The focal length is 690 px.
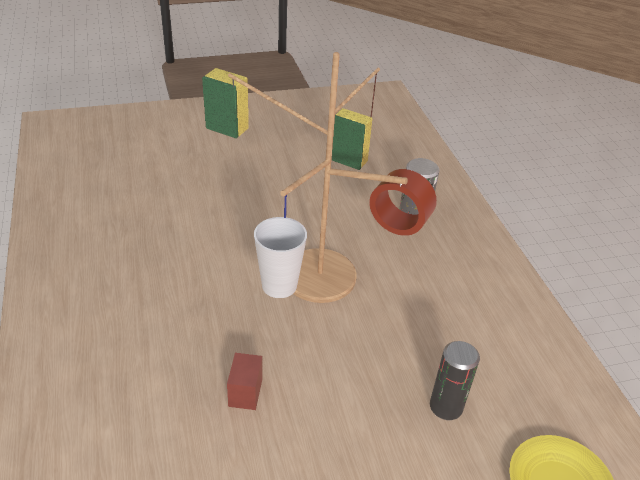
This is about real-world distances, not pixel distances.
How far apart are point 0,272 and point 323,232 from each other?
4.498ft

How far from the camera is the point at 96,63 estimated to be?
317.3cm

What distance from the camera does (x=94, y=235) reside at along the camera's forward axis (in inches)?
52.75

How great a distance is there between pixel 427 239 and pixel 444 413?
428 mm

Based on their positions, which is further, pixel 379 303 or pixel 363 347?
pixel 379 303

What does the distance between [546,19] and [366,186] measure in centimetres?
230.6

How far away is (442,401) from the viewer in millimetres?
1036

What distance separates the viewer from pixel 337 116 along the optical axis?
1.219 m

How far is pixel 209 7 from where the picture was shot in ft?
12.161

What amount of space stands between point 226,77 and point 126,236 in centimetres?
40.0

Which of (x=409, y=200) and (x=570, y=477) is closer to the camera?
(x=570, y=477)

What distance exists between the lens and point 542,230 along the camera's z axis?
2.434 meters

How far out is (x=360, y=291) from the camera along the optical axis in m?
1.264

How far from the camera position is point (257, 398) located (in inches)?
41.89

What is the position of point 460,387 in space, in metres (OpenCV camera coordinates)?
(0.206, 0.216, 1.004)

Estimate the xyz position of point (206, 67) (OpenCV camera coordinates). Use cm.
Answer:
(-37.2, -56.5, 224.5)

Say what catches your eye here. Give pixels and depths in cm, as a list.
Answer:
- cup [277, 262]: 99.3 cm

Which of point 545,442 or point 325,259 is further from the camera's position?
point 325,259
